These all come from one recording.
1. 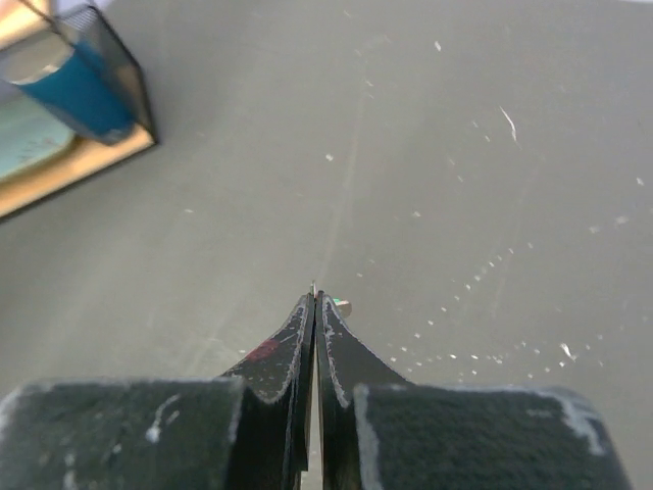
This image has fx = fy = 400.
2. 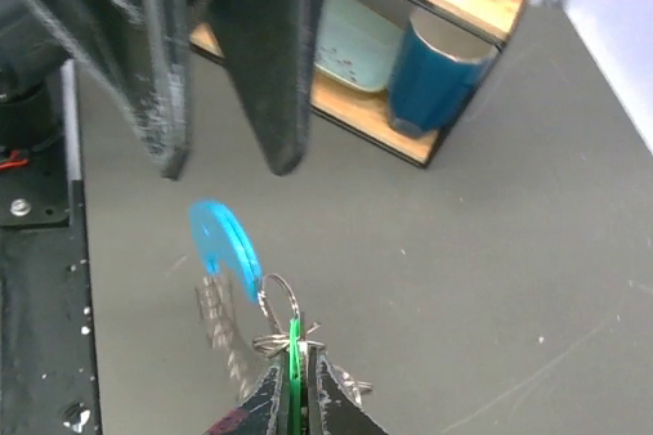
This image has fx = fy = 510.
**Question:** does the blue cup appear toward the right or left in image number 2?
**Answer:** right

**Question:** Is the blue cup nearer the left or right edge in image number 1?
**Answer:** left

